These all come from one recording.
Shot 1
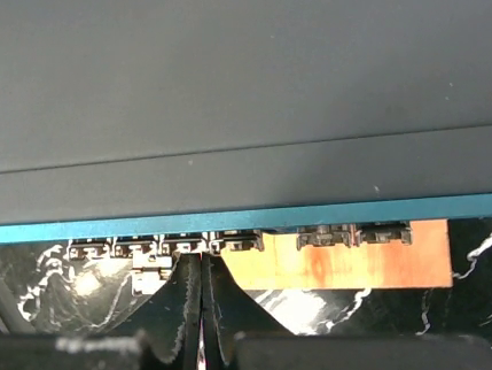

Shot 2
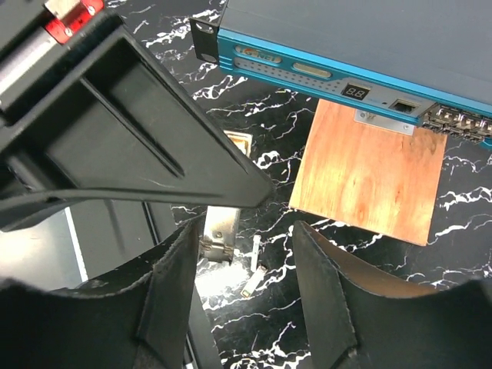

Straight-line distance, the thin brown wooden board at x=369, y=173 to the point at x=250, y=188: 424 mm.
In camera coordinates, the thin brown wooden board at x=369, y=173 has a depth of 492 mm.
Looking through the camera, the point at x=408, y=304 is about 44 mm away.
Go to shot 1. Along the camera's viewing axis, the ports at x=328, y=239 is 119 mm out.
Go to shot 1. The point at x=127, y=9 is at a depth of 127 mm.
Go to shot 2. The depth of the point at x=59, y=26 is 96 mm.
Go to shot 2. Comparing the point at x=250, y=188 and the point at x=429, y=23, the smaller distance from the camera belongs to the point at x=250, y=188.
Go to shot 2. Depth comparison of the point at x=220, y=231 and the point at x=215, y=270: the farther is the point at x=215, y=270.
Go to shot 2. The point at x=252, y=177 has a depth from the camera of 117 mm.
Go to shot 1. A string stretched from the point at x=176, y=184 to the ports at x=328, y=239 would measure 42 mm.
